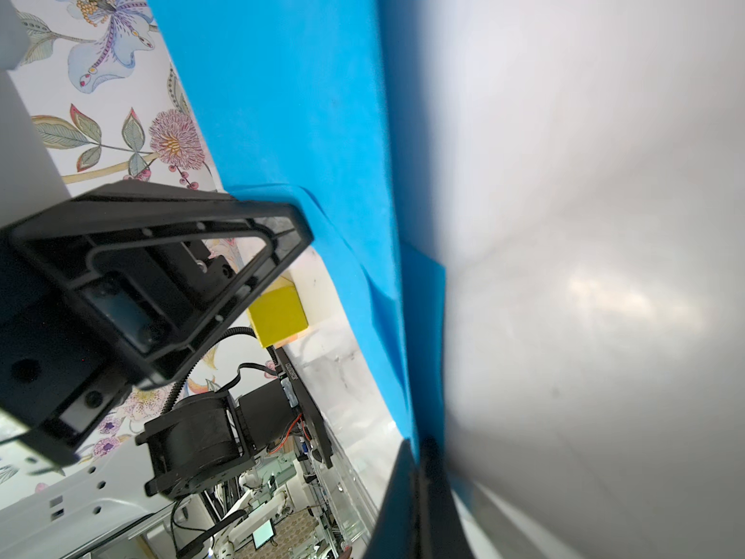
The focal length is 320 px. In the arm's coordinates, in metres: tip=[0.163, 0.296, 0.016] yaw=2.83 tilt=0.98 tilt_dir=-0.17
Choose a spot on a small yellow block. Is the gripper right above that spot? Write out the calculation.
Small yellow block: at (277, 317)
Spot straight below the gripper: (428, 445)
Error right in the picture ≈ -0.130 m
Error up in the picture ≈ -0.037 m, ignoring height (the point only appears above the landing spot because of the viewpoint)
Picture right, in the arm's axes = (cos(yaw), sin(yaw)) = (cos(2.83), sin(2.83)) = (-0.952, 0.307)
Picture up, in the arm's axes = (-sin(yaw), cos(yaw)) = (-0.307, -0.952)
Move = error right × picture right + error up × picture up = -0.130 × (-0.952, 0.307) + (-0.037) × (-0.307, -0.952) = (0.135, -0.005) m
Target = tip + move = (0.163, 0.296) + (0.135, -0.005) = (0.298, 0.291) m
Distance to move = √(0.135² + (-0.005)²) = 0.135 m
Lined up (within 0.02 m)? 0.135 ≥ 0.02, so no
